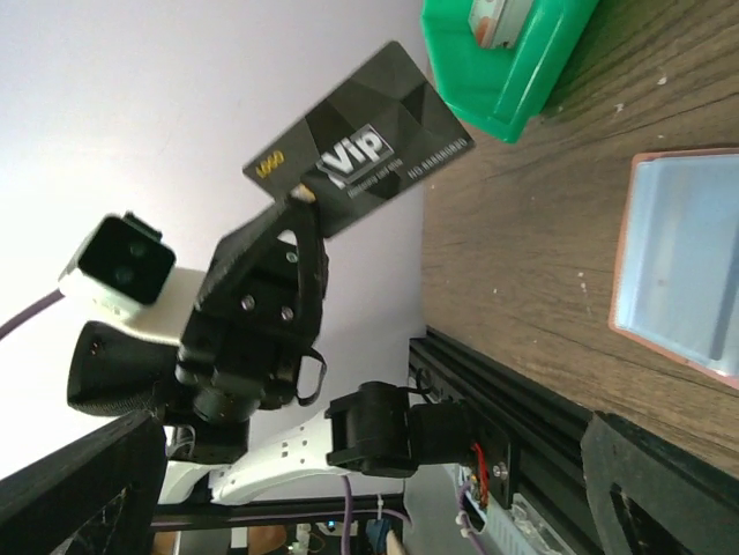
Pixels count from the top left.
Query: What's the z-distance of the dark card at (x=364, y=155) from the camera? Answer in a sentence.
Result: The depth is 0.183 meters.
Query: Give me the range from the camera to pixel (x=243, y=87). Answer in a sentence.
Result: It's roughly 0.726 meters from the lens.
Query: What's the length of the vector from the dark card at (x=364, y=155) to pixel (x=51, y=438)? Answer in a sentence.
Result: I'd say 0.764 meters.
